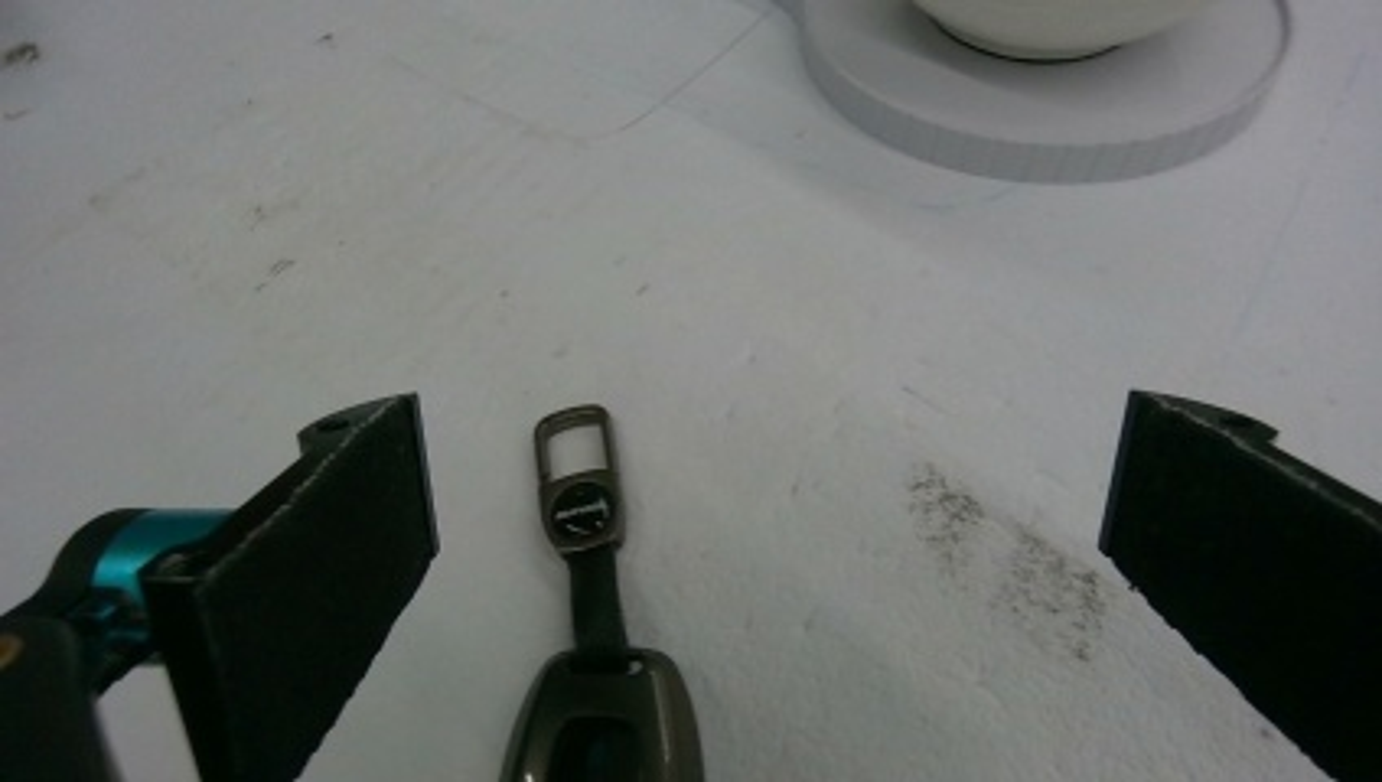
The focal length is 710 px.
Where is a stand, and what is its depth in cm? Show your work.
Position in the image: (1041, 99)
Edge pixels: (823, 91), (1266, 91)
Span in pixels = 1266 - 823 = 443 px
Physical span: about 14.3 cm
Depth = focal length * physical span / span in pixels = 710 * 14.3 / 443 = 22.9 cm
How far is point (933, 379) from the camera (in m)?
0.192
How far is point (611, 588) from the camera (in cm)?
15.8
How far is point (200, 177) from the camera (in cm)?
27.1
